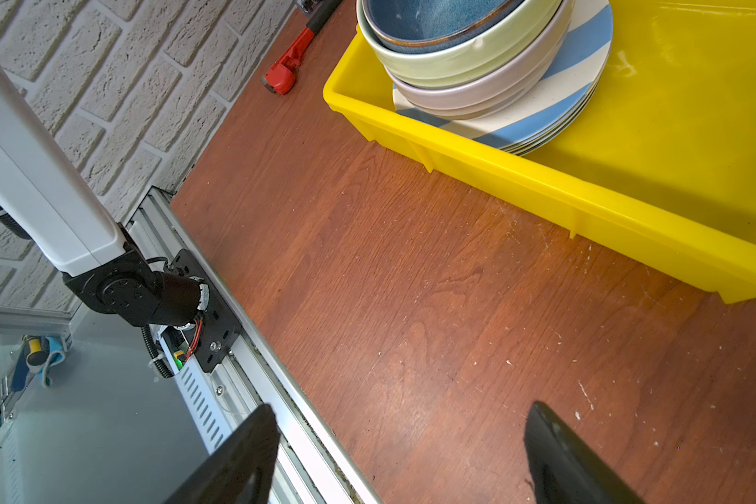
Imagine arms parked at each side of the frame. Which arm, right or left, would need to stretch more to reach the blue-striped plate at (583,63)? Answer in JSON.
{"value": "left"}
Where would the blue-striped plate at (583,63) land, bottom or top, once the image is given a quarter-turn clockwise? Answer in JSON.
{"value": "bottom"}
